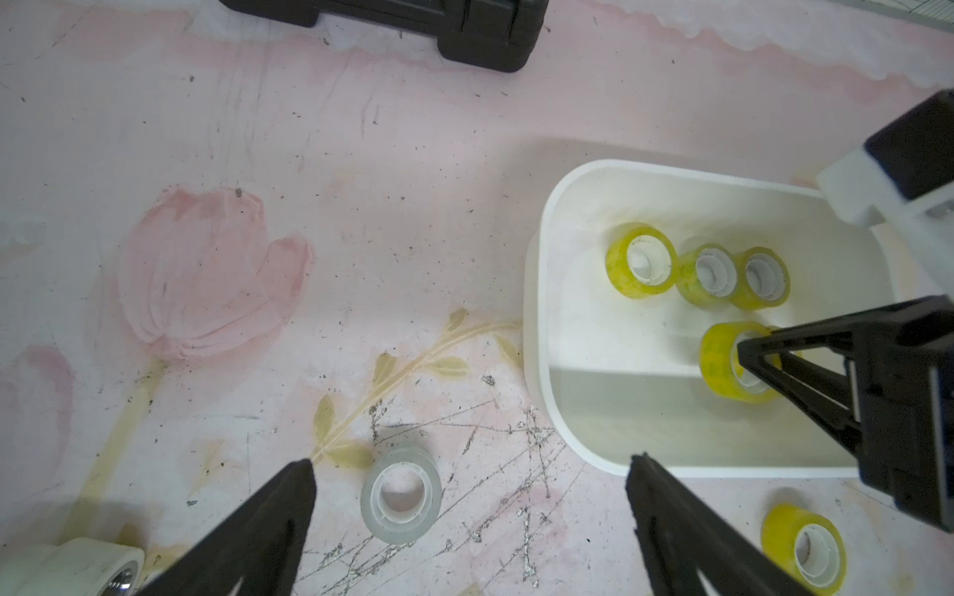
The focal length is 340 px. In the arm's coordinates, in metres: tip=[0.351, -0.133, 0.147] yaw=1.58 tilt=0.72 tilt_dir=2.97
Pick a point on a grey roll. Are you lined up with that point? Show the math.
Grey roll: pixel (401, 495)
Going straight down, the gripper lands at: (440, 422)
Offset right in the picture ≈ -0.023 m
Offset up in the picture ≈ -0.040 m
Picture right, in the arm's axes = (cos(yaw), sin(yaw)) = (cos(1.58), sin(1.58)) = (-0.009, 1.000)
Picture up, in the arm's axes = (-sin(yaw), cos(yaw)) = (-1.000, -0.009)
Move = offset right × picture right + offset up × picture up = -0.023 × (-0.009, 1.000) + (-0.040) × (-1.000, -0.009) = (0.040, -0.023) m
Goal = tip + move = (0.351, -0.133) + (0.040, -0.023) = (0.391, -0.156) m
Length of the move = √(0.040² + (-0.023)²) = 0.046 m
Lined up (within 0.02 m)? 0.046 ≥ 0.02, so no
